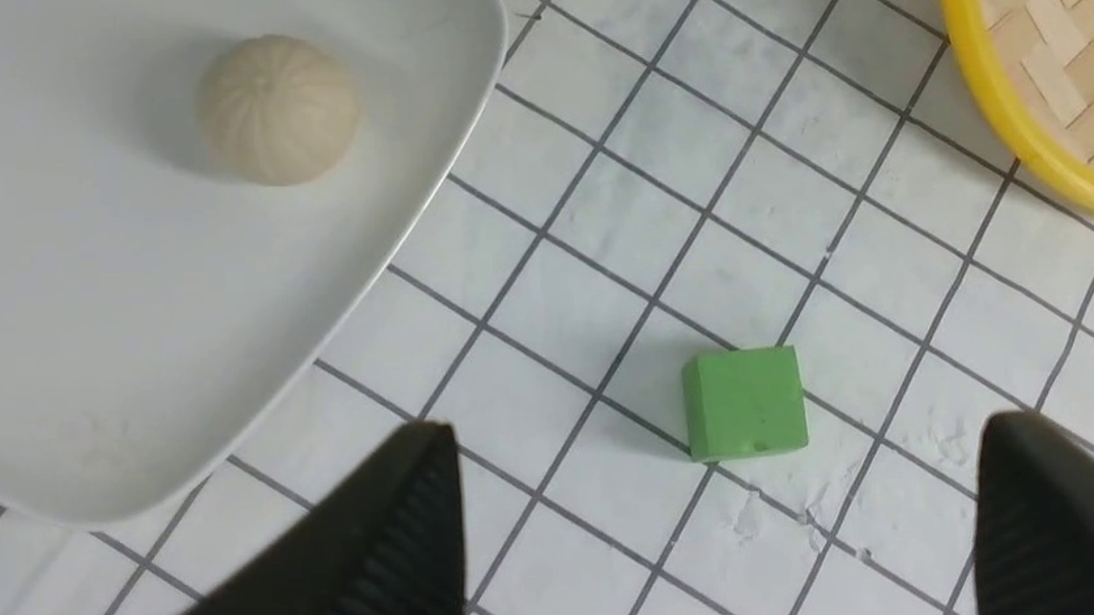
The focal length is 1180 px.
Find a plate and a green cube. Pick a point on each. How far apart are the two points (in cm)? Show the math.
Plate: at (76, 297), depth: about 39.9 cm
Green cube: at (744, 397), depth: about 39.1 cm
Gap in the image plane: about 22.6 cm
Depth gap = 39.9 - 39.1 = 0.8 cm
Distance = sqrt(gap in the image plane^2 + depth gap^2) = sqrt(22.6^2 + 0.8^2) = 22.6 cm
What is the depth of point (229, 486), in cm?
39.1
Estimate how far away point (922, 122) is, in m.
0.475
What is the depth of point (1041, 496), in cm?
9.7
